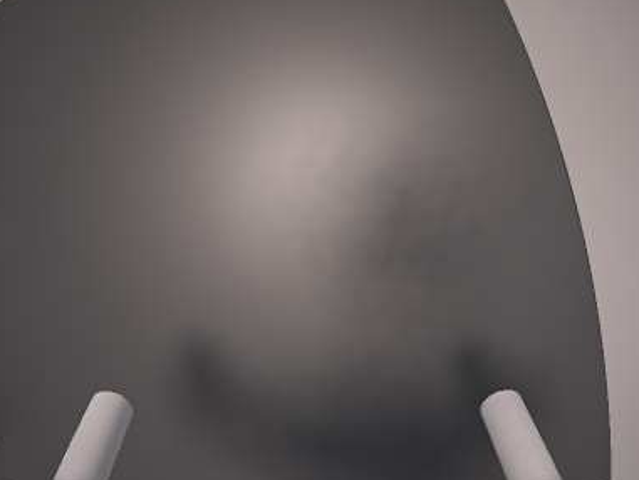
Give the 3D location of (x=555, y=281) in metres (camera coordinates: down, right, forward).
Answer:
(0.015, 0.094, 0.161)

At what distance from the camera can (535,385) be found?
0.17m

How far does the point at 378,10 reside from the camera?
0.511 ft

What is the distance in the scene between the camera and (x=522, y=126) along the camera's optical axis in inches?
6.14

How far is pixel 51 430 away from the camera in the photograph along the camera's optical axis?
18.7 centimetres

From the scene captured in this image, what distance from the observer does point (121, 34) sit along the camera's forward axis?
0.16 metres

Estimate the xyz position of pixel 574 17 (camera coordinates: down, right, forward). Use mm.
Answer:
(-601, 671, 956)

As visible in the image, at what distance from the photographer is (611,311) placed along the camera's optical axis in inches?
40.42

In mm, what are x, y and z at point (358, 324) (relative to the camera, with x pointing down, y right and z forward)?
(32, 15, 169)

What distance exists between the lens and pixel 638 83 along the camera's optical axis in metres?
0.96

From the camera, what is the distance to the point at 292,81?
161 mm

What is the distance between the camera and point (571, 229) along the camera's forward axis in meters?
0.16
